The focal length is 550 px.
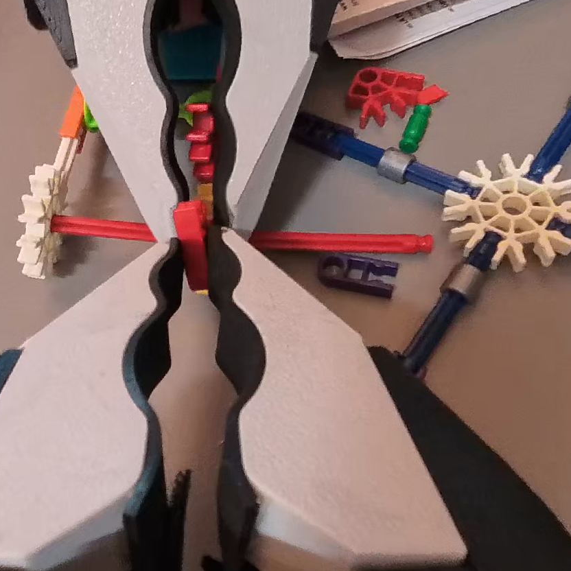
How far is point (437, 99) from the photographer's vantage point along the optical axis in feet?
0.687

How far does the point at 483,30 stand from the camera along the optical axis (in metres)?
0.224

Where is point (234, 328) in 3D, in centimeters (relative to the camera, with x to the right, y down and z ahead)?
(-1.1, 0.8, 10.2)

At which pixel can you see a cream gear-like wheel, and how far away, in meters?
(42, 218), 0.172 meters

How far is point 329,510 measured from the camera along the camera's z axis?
69 millimetres

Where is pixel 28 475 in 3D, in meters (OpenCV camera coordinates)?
(-0.034, 0.025, 0.067)

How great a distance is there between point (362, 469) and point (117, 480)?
0.032 m

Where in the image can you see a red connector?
(191, 243)

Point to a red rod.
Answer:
(341,241)

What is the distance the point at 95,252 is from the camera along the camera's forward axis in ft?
0.626

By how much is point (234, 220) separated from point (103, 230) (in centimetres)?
4.8

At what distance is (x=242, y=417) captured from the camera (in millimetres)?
80

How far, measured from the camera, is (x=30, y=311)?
0.181m

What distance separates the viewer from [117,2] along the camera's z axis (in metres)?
0.134

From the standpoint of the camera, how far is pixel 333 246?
179mm
